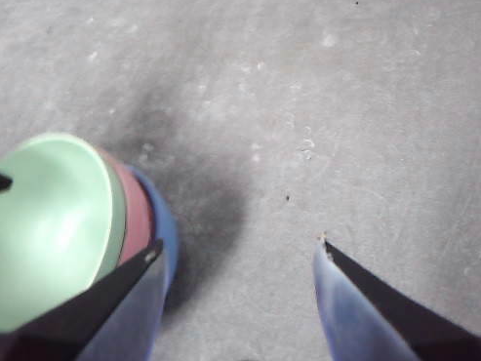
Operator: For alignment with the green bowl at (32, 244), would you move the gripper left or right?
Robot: It's left for the green bowl.
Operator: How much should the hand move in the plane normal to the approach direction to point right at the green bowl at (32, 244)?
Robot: Move the gripper 0.165 m to the left and 0.113 m down.
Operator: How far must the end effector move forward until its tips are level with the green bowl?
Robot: Looks like 0.189 m.
